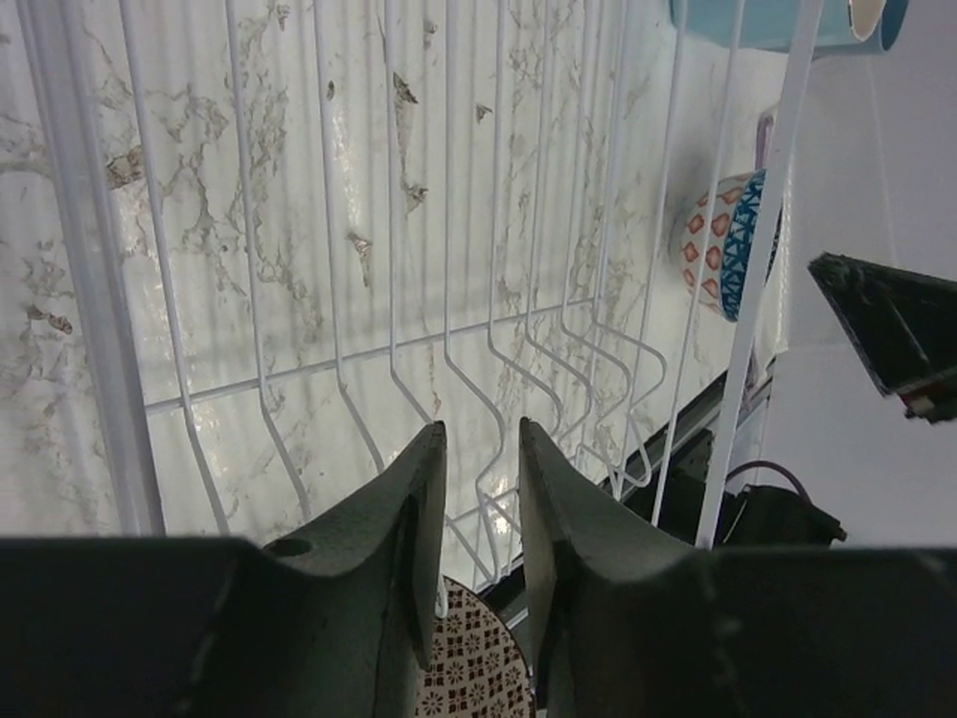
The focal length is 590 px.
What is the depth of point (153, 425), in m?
0.213
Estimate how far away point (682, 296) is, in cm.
51.6
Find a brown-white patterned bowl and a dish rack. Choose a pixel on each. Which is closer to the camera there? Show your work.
Brown-white patterned bowl: at (476, 676), depth ~ 26.1 cm
Dish rack: at (464, 269), depth ~ 30.8 cm
Depths: 26.1 < 30.8
Closer to the camera: brown-white patterned bowl
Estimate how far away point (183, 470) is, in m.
0.225
